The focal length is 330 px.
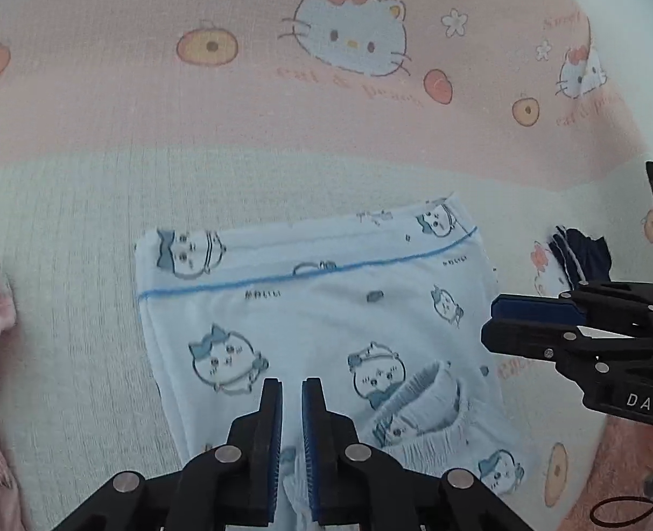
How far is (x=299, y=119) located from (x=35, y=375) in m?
0.290

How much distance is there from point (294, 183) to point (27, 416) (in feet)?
0.764

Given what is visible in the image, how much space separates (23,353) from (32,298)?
3.3 cm

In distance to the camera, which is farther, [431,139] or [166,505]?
[431,139]

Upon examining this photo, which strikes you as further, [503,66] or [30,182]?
[503,66]

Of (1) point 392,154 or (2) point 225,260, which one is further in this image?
(1) point 392,154

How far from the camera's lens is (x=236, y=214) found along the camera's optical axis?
21.3 cm

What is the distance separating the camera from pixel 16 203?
15.1 centimetres

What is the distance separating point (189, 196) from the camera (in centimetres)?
20.6

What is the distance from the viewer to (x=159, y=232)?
184 mm

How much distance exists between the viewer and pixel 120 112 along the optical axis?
22.2cm

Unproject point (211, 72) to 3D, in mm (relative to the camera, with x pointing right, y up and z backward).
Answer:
(-110, 202, -287)

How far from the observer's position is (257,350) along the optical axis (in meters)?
0.173

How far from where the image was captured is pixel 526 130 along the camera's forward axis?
516 millimetres

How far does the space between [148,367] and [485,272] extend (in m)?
0.277

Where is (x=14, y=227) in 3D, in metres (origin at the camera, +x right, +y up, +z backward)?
(-0.199, 0.033, -0.145)

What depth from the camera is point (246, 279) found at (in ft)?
0.629
